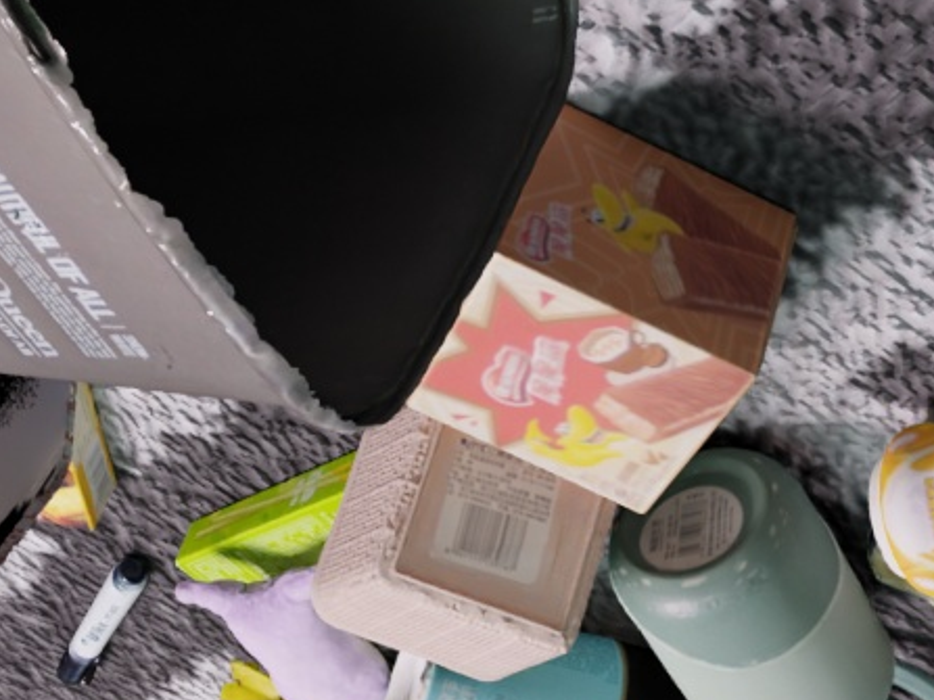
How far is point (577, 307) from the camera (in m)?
0.62
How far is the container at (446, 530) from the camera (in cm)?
72.1
